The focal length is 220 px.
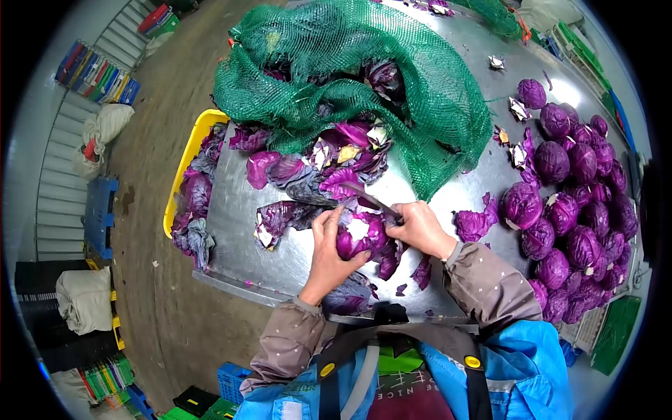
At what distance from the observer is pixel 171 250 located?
1.347 metres

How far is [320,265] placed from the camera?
0.336 m

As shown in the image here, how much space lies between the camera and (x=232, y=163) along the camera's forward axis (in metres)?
0.485

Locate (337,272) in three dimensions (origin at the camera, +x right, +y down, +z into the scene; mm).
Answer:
(12, 91, 328)

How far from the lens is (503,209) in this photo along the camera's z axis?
0.363m

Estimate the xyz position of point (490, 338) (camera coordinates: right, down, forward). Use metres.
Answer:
(0.232, 0.179, 0.204)

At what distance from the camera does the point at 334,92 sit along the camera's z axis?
0.374 metres

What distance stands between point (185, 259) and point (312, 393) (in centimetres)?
151.8

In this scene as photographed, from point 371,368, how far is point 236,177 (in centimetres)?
47.3

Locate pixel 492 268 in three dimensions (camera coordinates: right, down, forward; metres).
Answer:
(0.219, 0.072, 0.220)

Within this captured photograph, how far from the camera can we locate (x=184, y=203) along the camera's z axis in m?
0.637

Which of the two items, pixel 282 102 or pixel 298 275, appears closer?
pixel 282 102

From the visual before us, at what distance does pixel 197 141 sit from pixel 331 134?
0.695 meters

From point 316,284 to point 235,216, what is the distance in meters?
0.272

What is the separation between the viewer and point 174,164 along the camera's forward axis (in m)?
1.398

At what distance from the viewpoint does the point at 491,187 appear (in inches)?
15.75

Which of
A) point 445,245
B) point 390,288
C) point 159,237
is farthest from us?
point 159,237

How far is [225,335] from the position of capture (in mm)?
1279

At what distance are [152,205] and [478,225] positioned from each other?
7.001 feet

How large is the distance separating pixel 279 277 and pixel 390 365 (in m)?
0.314

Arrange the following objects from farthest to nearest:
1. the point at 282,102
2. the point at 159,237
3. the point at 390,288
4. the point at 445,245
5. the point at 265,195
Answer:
the point at 159,237, the point at 265,195, the point at 390,288, the point at 282,102, the point at 445,245

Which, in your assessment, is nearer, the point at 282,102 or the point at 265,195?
the point at 282,102

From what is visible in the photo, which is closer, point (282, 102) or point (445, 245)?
point (445, 245)
